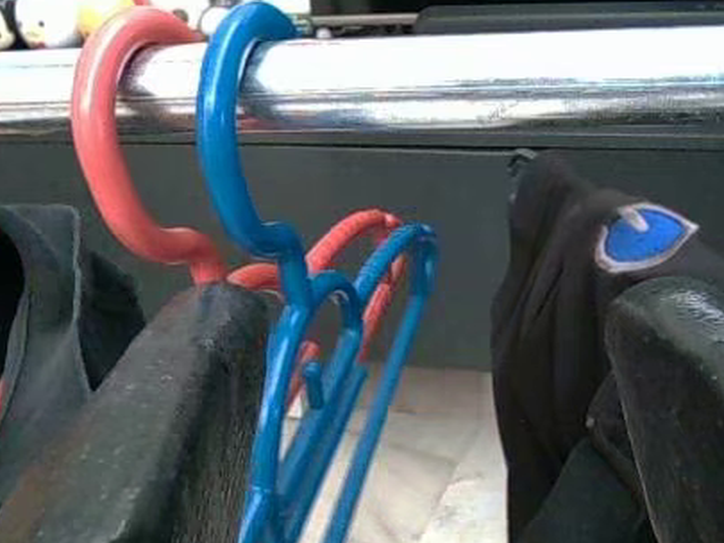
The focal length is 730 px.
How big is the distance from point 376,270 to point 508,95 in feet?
0.38

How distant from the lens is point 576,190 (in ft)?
0.85

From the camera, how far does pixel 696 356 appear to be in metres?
0.08

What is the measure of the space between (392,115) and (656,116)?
0.198 feet

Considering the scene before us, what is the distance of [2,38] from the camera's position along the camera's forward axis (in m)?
1.18

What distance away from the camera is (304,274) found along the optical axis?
0.690 ft

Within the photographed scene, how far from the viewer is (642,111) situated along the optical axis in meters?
0.16

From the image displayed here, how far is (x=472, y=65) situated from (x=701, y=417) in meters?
0.11

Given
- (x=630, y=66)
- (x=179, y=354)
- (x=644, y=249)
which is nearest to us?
(x=179, y=354)

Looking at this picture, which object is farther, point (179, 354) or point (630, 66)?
point (630, 66)

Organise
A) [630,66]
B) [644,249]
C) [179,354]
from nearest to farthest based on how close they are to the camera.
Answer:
[179,354] < [630,66] < [644,249]

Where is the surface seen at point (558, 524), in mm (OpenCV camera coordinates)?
(65, 84, 241)

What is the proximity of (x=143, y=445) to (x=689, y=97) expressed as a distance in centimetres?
14.1

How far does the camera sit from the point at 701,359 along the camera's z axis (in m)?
0.07

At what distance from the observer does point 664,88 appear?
6.18 inches

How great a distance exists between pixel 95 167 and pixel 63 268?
106 millimetres

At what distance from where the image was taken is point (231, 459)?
0.260 feet

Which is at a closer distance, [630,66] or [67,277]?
[630,66]

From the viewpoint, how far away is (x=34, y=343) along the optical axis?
0.850 ft

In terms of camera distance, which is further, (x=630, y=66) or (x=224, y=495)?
(x=630, y=66)

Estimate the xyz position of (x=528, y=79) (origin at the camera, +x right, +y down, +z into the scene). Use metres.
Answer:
(0.037, -0.043, 0.161)

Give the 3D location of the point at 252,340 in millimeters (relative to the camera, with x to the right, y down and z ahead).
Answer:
(-13, 8, 89)

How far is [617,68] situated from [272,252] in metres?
0.10
